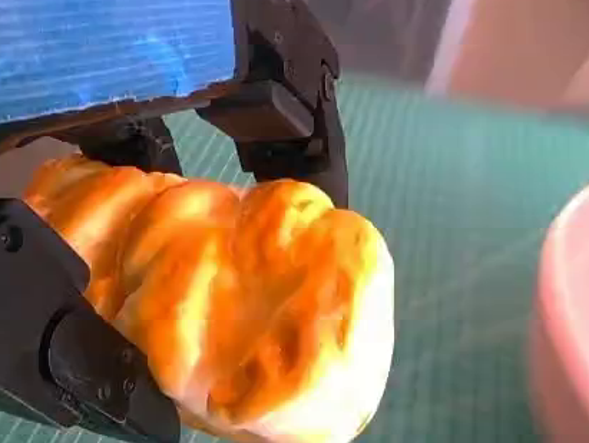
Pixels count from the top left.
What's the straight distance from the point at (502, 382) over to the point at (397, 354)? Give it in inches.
Around 2.0 inches.
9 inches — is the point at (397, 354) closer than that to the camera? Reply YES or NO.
NO.
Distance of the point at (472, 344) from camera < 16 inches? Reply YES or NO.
YES.
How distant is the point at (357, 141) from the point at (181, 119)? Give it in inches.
Around 5.3 inches.
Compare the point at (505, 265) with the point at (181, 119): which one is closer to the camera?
The point at (505, 265).
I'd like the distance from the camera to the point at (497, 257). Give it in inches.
Around 14.0 inches.
